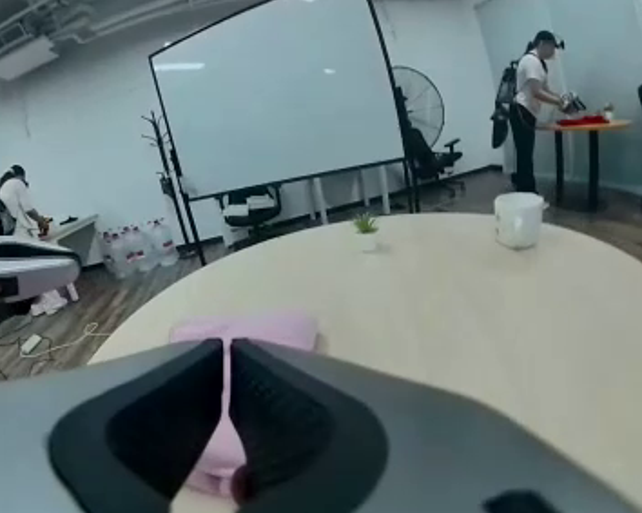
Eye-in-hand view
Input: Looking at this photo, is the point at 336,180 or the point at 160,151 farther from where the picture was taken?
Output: the point at 336,180
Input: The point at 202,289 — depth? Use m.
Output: 0.60 m
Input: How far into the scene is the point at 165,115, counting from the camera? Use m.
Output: 1.20 m
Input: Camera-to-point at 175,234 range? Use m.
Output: 2.98 m
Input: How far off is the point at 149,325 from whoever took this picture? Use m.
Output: 0.47 m
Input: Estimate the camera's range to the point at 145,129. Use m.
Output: 2.48 m
